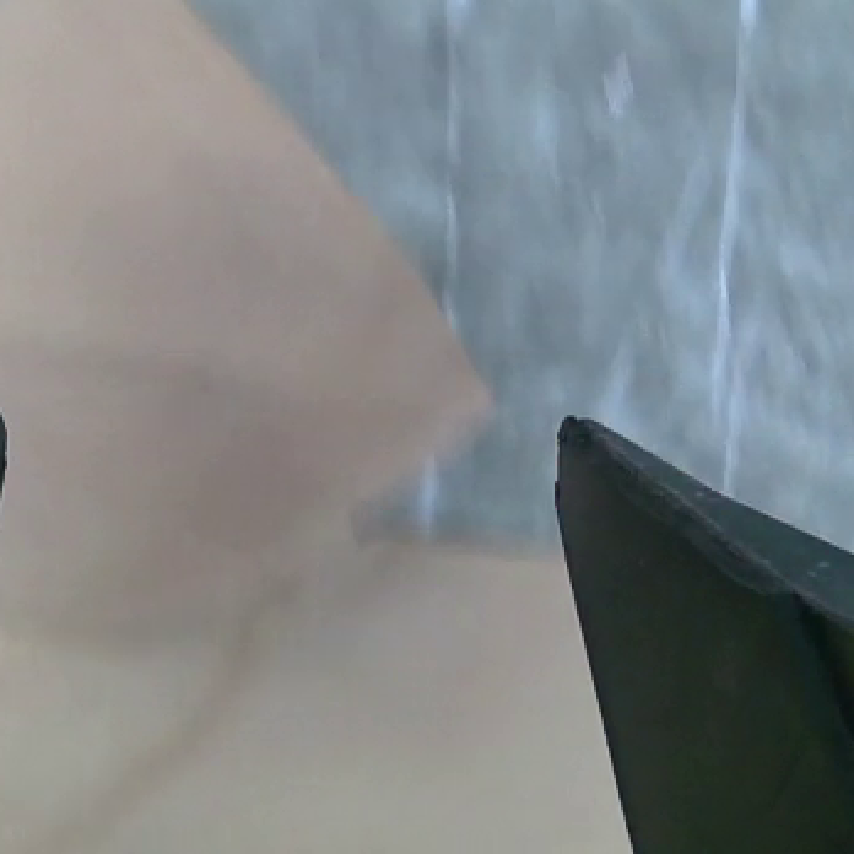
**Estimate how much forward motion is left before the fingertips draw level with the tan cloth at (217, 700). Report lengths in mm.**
About 9 mm

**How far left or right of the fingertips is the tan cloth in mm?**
Left: 22 mm

